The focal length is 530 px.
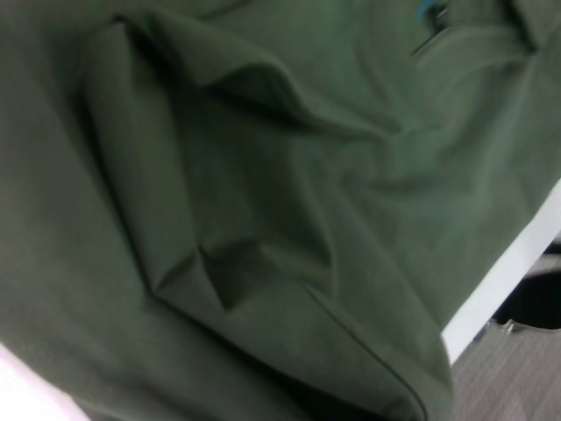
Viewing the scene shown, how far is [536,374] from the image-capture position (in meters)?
1.146

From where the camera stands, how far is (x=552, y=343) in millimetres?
1188
